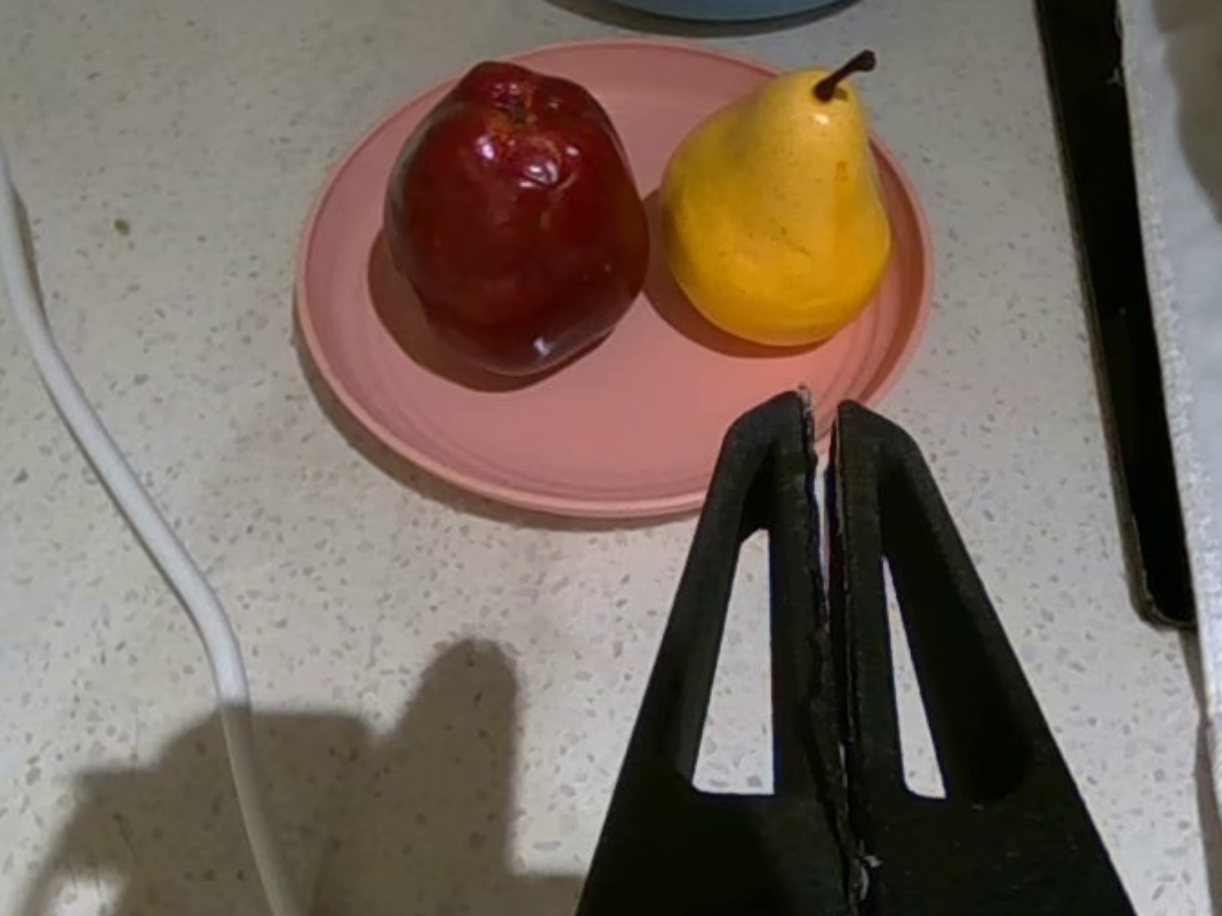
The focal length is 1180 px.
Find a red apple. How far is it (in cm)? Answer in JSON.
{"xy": [515, 221], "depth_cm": 28.9}
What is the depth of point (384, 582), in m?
0.31
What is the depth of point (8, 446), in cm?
33.1
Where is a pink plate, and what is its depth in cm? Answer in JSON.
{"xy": [587, 444], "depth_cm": 33.2}
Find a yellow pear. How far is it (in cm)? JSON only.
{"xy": [772, 190], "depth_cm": 31.1}
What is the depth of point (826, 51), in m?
0.43
